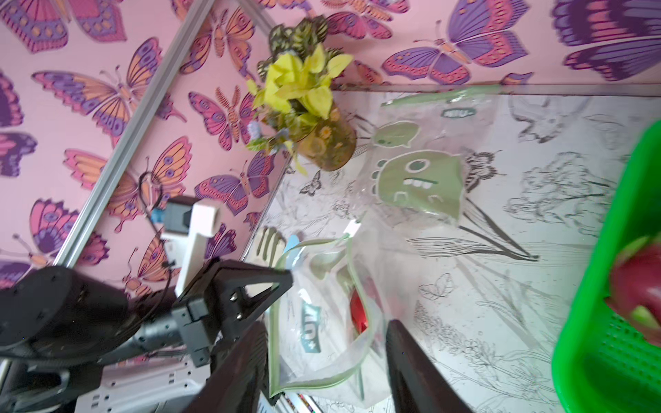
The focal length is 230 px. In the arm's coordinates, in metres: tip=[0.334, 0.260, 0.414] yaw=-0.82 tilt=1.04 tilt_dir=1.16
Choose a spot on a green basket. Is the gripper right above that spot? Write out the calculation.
Green basket: at (600, 388)
Going straight down, the gripper lands at: (460, 326)
Offset right in the picture ~ 0.144 m
Offset up in the picture ~ -0.063 m
Picture right, in the arm's axes = (cos(yaw), sin(yaw)) = (cos(-0.82), sin(-0.82)) = (0.682, -0.731)
Picture up, in the arm's axes = (-sin(yaw), cos(yaw)) = (0.731, 0.682)
Move = offset right * picture right + offset up * picture up = 0.144 * (0.682, -0.731) + (-0.063) * (0.731, 0.682) = (0.052, -0.148) m
Target = tip + move = (0.334, 0.260) + (0.052, -0.148) = (0.386, 0.112) m
Length of the move = sqrt(0.052**2 + (-0.148)**2) = 0.157 m
Lined up (within 0.02 m)? 0.157 >= 0.02, so no
